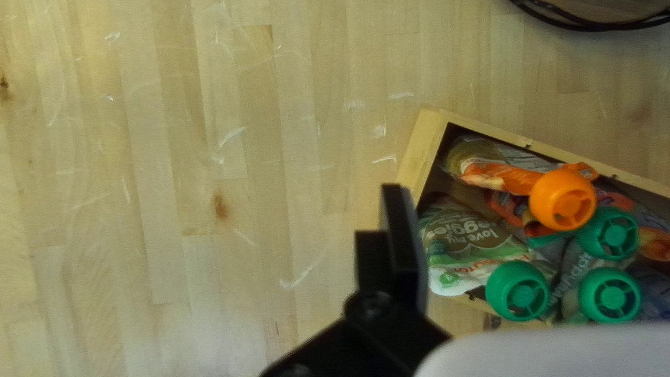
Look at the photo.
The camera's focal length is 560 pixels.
what is distance of the basket at (600, 22) to the camera
I need it in millimeters. A rough figure will do.
Around 439 millimetres.
I want to know how far the spot at (9, 91) is from the camera. I need it in millimeters. A rough figure will do.
Around 401 millimetres.
camera to the spot at (309, 158) distance pls
I need it in millimeters. A rough figure will do.
Around 438 millimetres.
Need depth of the spot at (451, 294) from the camera. I need it in millimeters. A rough figure will do.
Around 317 millimetres.
Estimate depth: the spot at (515, 230). I need it in millimeters. A rough figure will do.
Around 372 millimetres.
Report the point-to-point distance between the basket at (600, 22) and the spot at (9, 91). I need it in millimeters. A rough figure will do.
Around 448 millimetres.
